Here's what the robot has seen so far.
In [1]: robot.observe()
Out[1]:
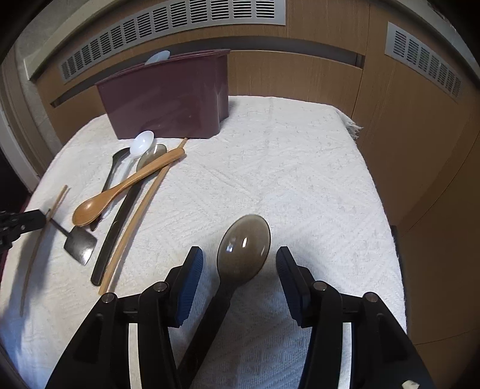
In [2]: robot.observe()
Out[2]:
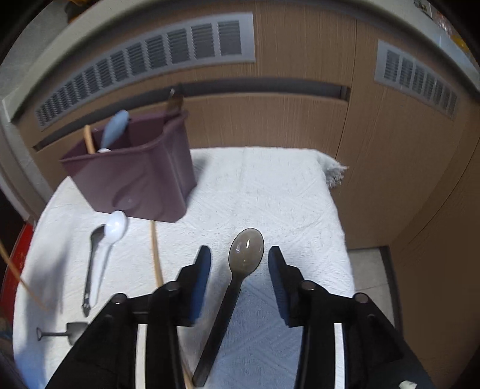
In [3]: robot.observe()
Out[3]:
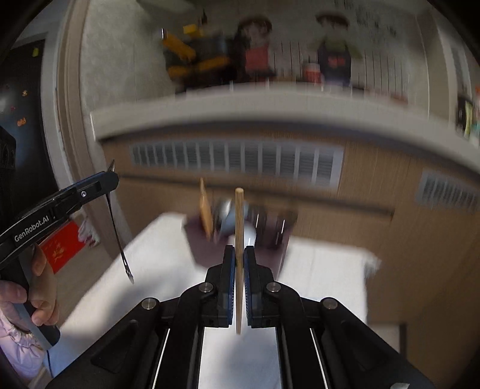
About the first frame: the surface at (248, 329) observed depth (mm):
94
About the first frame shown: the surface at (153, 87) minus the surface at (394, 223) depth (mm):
-375
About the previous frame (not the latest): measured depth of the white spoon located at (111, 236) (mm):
199
